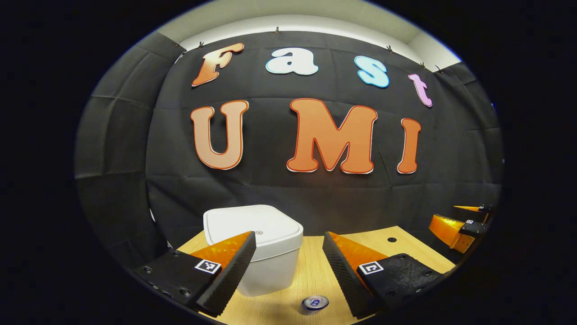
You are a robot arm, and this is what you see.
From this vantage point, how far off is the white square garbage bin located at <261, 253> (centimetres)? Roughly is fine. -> 23
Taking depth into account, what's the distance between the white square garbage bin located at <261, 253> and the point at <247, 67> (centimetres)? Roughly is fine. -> 79
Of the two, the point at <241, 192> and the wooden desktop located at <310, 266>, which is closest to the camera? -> wooden desktop located at <310, 266>
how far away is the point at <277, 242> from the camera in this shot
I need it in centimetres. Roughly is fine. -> 25
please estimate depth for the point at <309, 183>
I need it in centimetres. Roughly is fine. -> 57
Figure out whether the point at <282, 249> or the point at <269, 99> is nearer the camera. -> point at <282, 249>
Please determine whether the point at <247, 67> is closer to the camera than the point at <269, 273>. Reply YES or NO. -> NO
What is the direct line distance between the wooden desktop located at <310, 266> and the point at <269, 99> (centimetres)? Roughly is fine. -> 77
